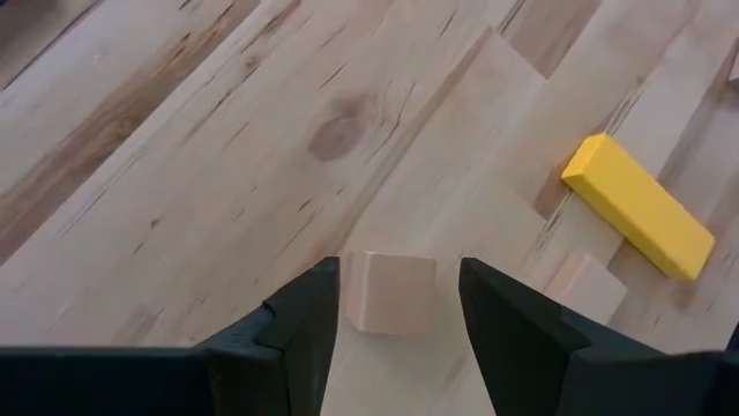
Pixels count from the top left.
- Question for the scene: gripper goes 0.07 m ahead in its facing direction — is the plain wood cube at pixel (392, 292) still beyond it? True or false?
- False
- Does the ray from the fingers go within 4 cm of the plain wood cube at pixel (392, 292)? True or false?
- True
